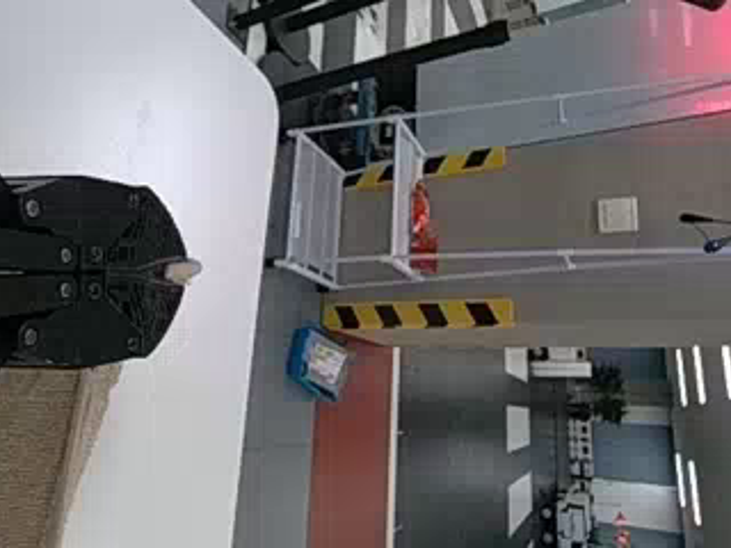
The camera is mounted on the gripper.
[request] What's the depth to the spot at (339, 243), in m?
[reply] The spot at (339, 243) sits about 2.205 m away.
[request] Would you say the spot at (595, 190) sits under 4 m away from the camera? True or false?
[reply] True
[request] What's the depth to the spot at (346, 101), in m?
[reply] Maybe 2.421 m.
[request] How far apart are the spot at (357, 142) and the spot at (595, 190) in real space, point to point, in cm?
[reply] About 103.5 cm, straight-line.
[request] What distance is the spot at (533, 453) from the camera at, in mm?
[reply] 7995 mm from the camera.
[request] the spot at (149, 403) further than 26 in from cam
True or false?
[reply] False
